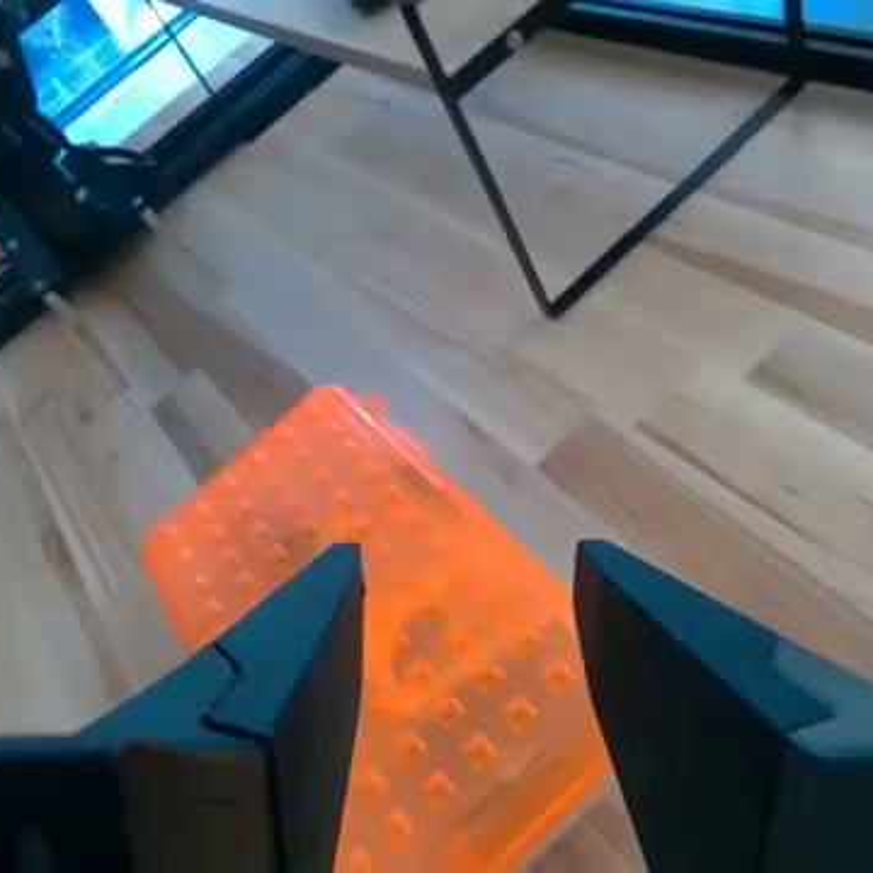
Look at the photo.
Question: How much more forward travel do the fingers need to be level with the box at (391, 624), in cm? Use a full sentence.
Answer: Along where the gripper points, the separation between its tips and the box at (391, 624) is 14.5cm.

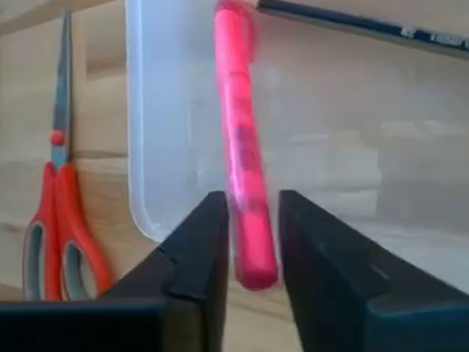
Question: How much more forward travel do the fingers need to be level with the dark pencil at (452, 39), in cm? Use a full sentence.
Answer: Along where the gripper points, the separation between its tips and the dark pencil at (452, 39) is 6.0cm.

